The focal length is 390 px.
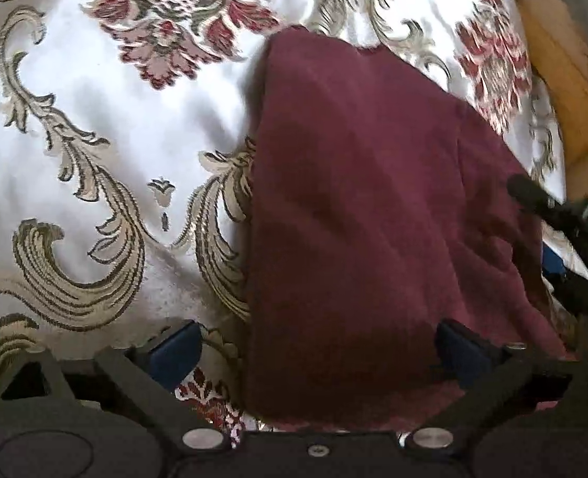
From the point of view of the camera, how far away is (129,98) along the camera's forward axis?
0.648ft

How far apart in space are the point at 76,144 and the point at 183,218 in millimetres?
67

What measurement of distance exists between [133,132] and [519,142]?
433 millimetres

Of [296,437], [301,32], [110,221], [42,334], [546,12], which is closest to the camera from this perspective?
[296,437]

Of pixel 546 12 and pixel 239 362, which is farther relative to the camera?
pixel 546 12

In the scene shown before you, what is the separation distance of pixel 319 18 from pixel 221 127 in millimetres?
150

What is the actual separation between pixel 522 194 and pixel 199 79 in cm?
22.3

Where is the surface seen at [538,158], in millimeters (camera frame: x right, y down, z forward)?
(303, -100, 413)

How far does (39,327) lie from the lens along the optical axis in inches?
4.96

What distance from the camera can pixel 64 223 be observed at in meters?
0.15

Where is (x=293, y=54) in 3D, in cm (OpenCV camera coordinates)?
(-0.2, -12.9, 25.4)

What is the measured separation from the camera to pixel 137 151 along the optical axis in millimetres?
185

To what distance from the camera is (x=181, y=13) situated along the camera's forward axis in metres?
0.23

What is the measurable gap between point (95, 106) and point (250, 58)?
12.5cm

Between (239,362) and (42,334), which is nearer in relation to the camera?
(42,334)

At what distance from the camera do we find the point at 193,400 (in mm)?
152

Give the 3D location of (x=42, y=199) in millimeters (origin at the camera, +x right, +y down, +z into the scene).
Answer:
(-110, -17, 146)

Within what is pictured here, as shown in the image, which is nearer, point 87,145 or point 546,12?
point 87,145

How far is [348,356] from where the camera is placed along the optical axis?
5.94 inches

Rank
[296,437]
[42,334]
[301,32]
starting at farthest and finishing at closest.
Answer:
[301,32] > [42,334] > [296,437]

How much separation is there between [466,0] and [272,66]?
304 millimetres

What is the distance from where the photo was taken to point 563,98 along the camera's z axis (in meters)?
0.42

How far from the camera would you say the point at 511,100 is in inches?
16.14
